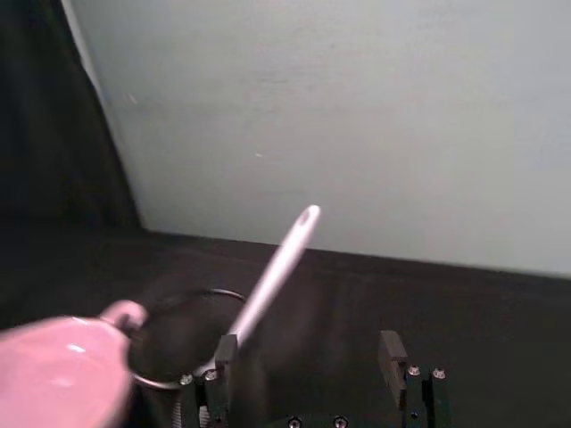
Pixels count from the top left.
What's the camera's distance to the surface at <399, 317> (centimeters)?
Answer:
36.6 cm
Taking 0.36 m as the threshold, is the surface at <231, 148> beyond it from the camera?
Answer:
yes
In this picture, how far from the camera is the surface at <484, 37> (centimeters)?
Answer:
56.7 cm
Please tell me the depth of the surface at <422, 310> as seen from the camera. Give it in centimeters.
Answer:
37.0 cm
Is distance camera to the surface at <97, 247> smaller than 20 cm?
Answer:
no
